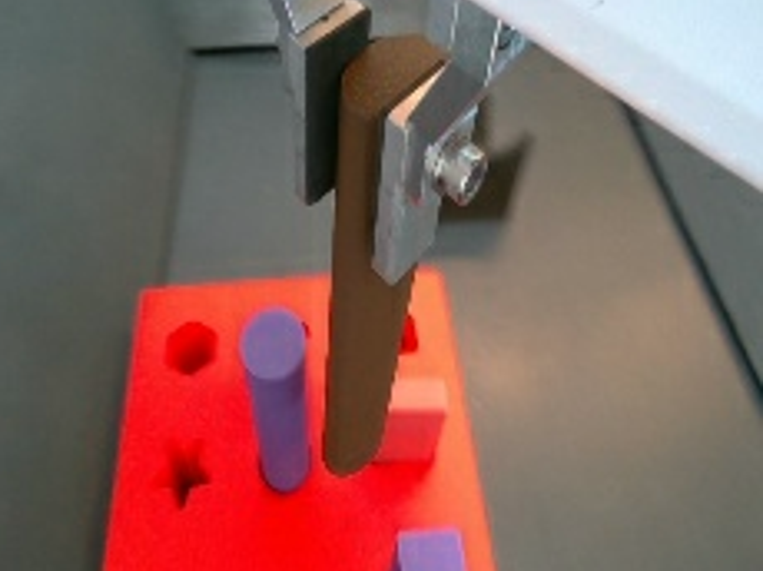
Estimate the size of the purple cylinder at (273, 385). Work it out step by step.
Real span ≈ 9.9 cm
Edge pixels: (270, 310), (279, 489)
Span in pixels = √((279 - 270)² + (489 - 310)²) = 179 px
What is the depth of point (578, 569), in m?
0.354
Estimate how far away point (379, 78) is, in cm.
12.8
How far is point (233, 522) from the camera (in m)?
0.317
